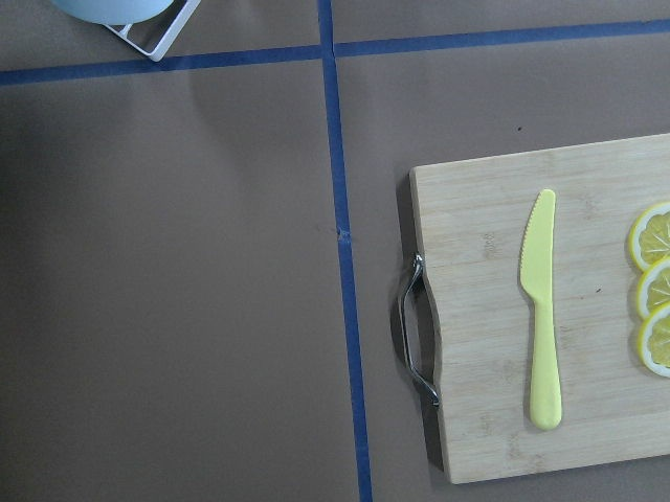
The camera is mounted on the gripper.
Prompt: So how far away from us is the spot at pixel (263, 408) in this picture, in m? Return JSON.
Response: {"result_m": 0.366}

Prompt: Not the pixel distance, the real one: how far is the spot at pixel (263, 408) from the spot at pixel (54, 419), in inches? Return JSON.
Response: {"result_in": 6.1}

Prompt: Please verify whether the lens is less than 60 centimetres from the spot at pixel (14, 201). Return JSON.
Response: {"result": true}

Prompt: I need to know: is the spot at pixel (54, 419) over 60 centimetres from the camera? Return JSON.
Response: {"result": false}

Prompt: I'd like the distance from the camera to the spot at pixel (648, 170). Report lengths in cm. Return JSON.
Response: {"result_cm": 35.0}

